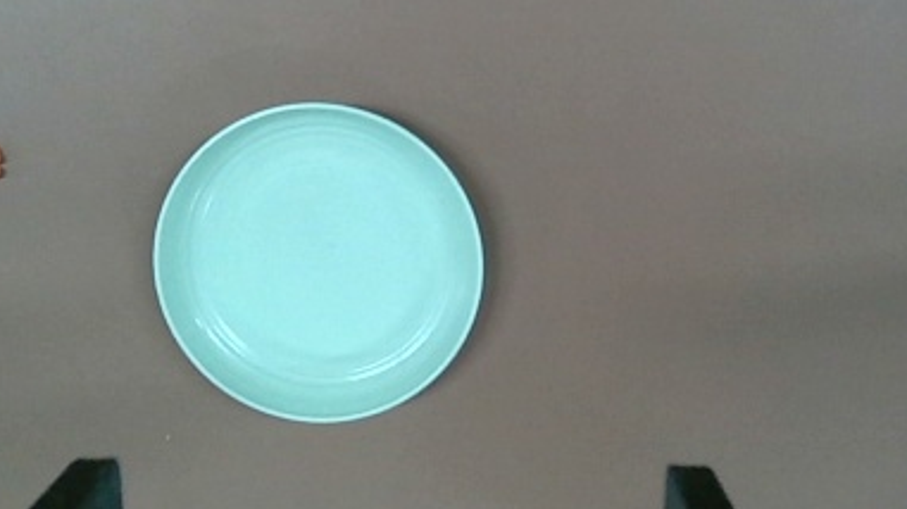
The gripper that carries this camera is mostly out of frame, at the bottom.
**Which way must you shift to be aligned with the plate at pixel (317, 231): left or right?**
left

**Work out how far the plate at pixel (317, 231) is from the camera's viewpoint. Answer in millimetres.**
approx. 572 mm

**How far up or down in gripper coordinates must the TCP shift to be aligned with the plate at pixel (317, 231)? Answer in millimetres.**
down: 38 mm

